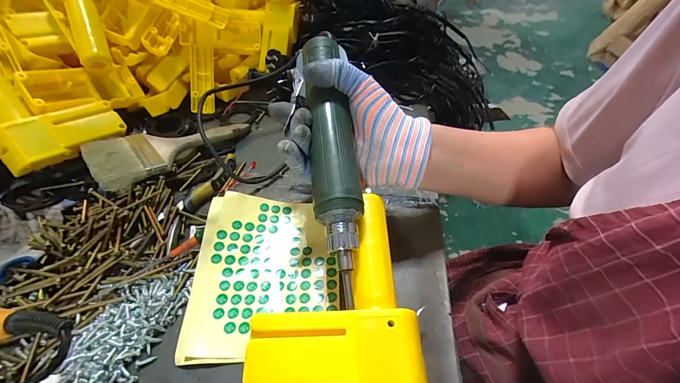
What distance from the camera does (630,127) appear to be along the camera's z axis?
22.4 cm

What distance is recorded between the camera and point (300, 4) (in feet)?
1.58

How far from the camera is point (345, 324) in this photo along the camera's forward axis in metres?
0.20

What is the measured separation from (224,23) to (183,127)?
171 mm

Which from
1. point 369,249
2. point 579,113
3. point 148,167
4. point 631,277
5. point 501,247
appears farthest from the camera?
point 501,247

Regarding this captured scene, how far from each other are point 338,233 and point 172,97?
373 millimetres

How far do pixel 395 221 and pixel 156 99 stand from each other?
0.38 metres

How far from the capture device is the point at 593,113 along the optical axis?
0.25m

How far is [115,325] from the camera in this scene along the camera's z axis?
245mm

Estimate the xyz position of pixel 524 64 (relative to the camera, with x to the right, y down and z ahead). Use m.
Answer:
(1.374, -0.947, 2.246)

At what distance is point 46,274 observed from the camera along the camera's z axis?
0.27m

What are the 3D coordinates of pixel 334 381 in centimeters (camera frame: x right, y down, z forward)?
(-0.3, 11.3, 17.9)

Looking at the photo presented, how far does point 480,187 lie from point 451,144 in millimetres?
56

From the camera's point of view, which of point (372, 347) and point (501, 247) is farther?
point (501, 247)

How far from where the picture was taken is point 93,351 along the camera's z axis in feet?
0.76

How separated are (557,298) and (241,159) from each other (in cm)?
36.0

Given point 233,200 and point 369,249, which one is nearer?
point 369,249

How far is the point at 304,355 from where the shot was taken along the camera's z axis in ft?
0.61

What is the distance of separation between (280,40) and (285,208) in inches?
12.95

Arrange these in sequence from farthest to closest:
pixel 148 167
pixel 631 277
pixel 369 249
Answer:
pixel 148 167 → pixel 369 249 → pixel 631 277

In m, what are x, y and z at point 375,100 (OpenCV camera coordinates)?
(0.029, -0.076, 0.251)

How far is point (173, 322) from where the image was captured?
0.26 m

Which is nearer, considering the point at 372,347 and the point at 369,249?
the point at 372,347
